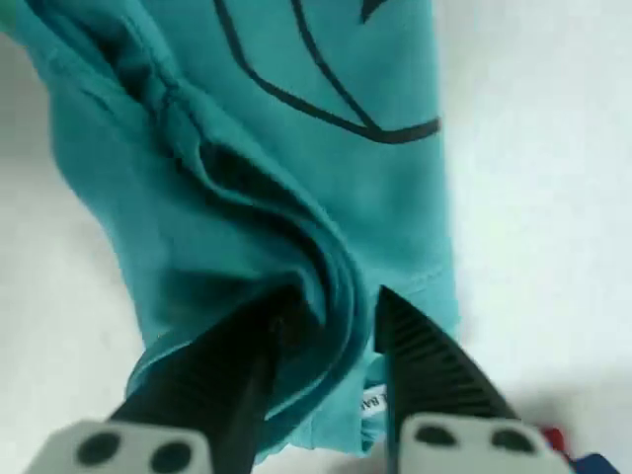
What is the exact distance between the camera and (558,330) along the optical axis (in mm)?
174

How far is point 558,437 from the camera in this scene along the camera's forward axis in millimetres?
189

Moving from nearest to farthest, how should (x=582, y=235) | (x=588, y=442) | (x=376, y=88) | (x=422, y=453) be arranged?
(x=422, y=453)
(x=376, y=88)
(x=582, y=235)
(x=588, y=442)

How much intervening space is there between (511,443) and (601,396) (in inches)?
5.81

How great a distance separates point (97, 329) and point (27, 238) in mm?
44

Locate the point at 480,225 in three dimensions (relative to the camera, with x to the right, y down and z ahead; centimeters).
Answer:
(5.5, -0.4, 15.7)

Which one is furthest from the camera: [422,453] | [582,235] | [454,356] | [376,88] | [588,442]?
[588,442]

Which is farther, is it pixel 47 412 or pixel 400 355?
pixel 47 412

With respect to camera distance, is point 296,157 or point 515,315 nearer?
point 296,157

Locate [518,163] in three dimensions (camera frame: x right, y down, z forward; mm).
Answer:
(64, -24, 147)

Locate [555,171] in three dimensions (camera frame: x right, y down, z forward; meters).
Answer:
(0.076, -0.022, 0.148)

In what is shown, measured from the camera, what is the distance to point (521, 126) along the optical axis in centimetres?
14.2

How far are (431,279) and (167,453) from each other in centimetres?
10.8

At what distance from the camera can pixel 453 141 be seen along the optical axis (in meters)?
0.144

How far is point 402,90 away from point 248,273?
0.072 m

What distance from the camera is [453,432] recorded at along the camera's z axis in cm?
7.5

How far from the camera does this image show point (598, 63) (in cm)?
13.3

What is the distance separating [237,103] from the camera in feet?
0.427

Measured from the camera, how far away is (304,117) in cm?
13.3

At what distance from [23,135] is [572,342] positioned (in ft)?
0.701

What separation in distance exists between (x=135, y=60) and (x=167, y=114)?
1.6 centimetres

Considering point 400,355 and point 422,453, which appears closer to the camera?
point 422,453

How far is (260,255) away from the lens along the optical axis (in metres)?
0.137
